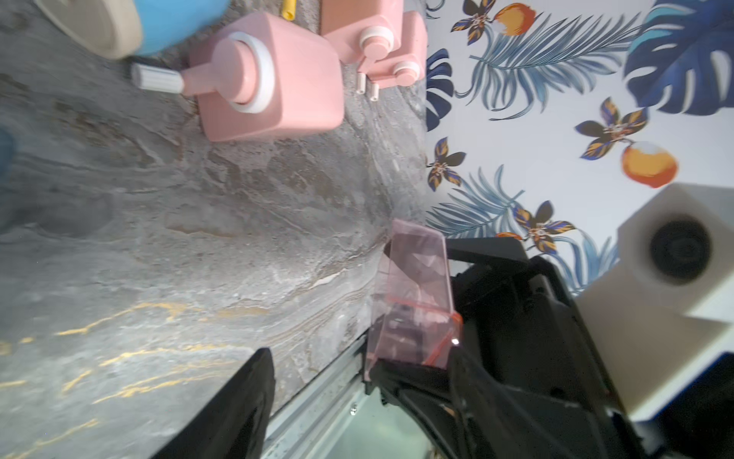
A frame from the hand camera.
approach-axis distance from fingertips to the pink sharpener seen at (270, 75) (inches) ... 3.2
the pink sharpener seen at (270, 75) left-right relation to gripper ... left
EE-frame vertical error the pink sharpener seen at (270, 75) (inches) ... 3.5 up
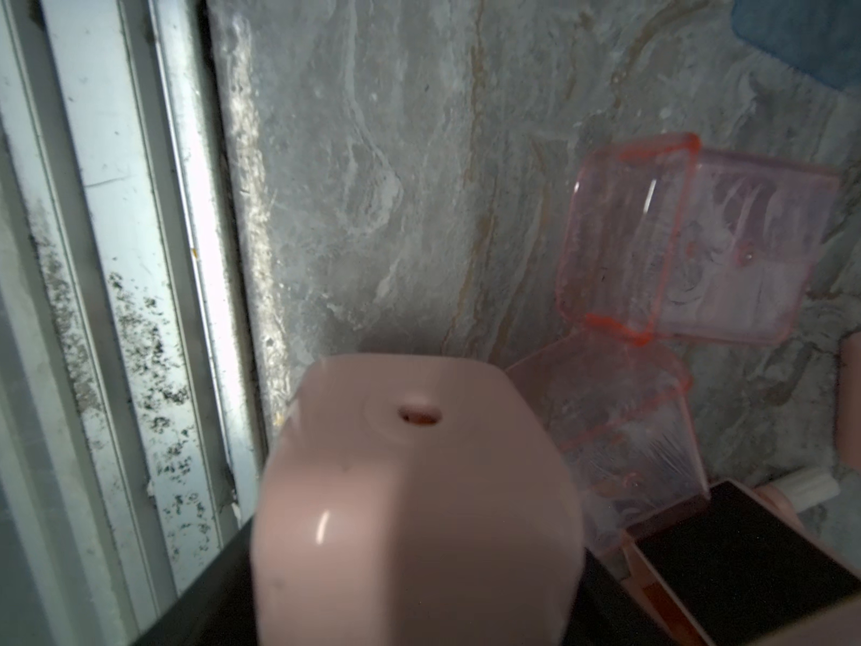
approach-axis distance from fingertips to the speck-soiled metal rail seen at (117, 279) (inches) ... 1.8
the speck-soiled metal rail seen at (117, 279) left-right relation to gripper ... left
EE-frame vertical error the speck-soiled metal rail seen at (117, 279) (inches) ... 1.8 up
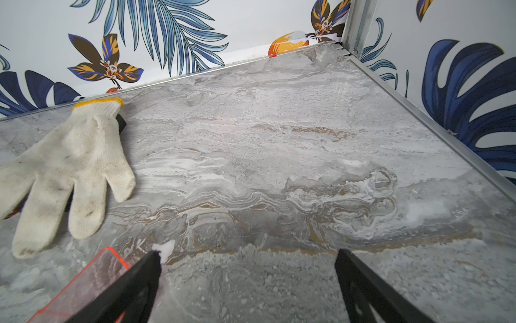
approach-axis distance from fingertips to the white glove (inches) ... 4.5
the white glove left-right relation to gripper ... left
